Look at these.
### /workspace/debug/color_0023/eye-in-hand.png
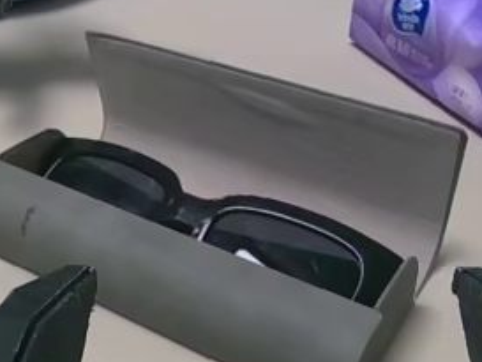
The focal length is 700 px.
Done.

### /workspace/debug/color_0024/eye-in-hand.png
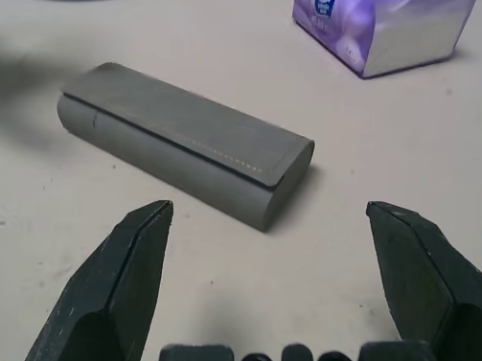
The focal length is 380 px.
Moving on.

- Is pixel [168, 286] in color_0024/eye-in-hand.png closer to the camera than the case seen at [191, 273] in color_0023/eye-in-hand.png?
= yes
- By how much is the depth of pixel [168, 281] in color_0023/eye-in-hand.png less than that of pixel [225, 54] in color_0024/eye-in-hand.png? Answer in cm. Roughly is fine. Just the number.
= 12
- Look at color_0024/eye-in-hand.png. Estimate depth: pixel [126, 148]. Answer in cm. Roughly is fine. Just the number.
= 22
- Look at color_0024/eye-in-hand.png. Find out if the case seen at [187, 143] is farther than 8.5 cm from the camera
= yes
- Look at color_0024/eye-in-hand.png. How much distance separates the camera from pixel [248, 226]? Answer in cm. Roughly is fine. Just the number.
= 20
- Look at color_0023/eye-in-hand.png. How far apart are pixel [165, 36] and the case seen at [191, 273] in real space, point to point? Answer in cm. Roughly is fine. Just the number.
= 24
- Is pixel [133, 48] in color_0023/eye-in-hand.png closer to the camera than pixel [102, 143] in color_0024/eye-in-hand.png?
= no
